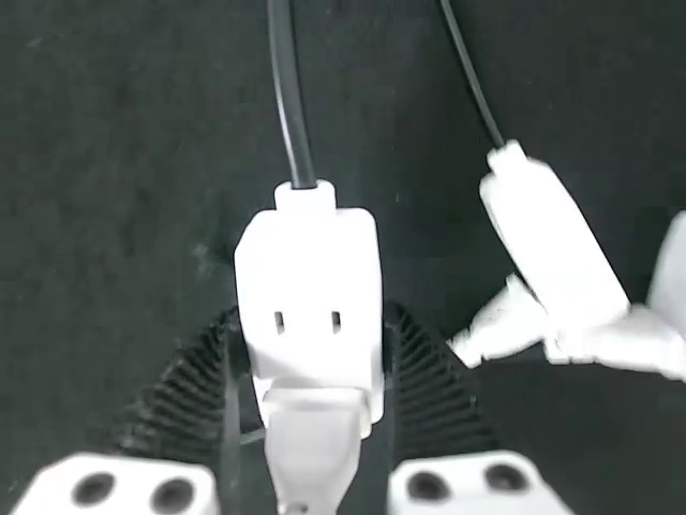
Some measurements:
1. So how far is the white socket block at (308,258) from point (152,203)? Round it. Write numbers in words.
Eight centimetres
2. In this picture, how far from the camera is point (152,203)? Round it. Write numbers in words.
Sixteen centimetres
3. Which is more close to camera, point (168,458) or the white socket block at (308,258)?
Point (168,458)
